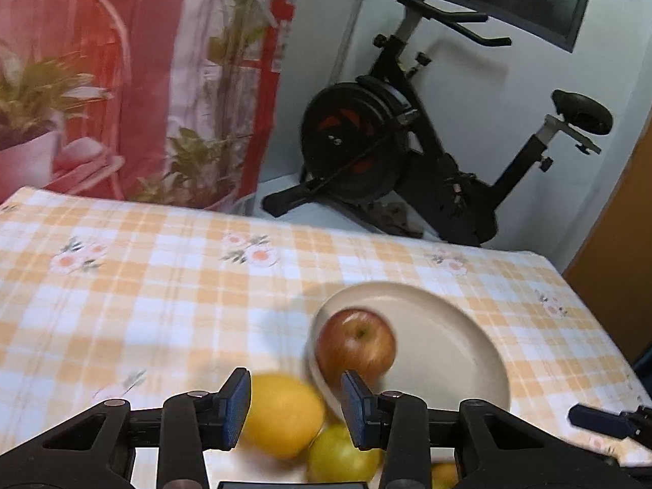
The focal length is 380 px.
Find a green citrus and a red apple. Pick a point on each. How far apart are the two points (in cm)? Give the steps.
Green citrus: pixel (342, 454), depth ≈ 21.7 cm
Red apple: pixel (357, 345), depth ≈ 26.9 cm
Difference in the image plane ≈ 6.3 cm
Depth difference = 26.9 − 21.7 = 5.2 cm
Straight-line distance = √(difference in the image plane² + depth difference²) = √(6.3² + 5.2²) = 8.2 cm
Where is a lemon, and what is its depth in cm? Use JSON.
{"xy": [284, 416], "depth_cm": 22.5}
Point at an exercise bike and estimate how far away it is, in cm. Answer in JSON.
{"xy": [403, 158], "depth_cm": 124.4}
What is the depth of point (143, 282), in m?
0.352
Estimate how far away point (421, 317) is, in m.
0.383
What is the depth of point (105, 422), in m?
0.082
